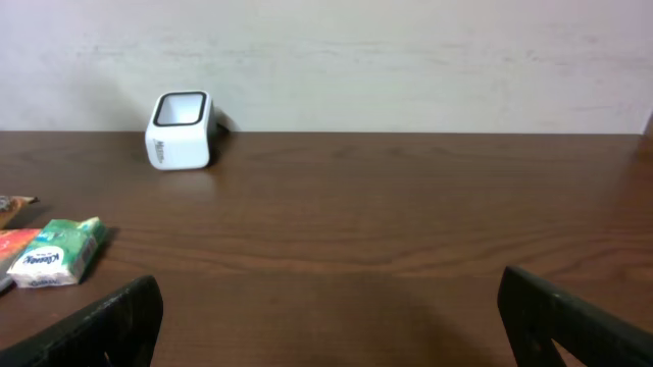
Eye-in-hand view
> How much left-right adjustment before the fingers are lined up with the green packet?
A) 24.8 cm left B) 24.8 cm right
A
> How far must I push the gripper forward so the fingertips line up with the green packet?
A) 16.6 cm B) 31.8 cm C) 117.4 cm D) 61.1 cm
A
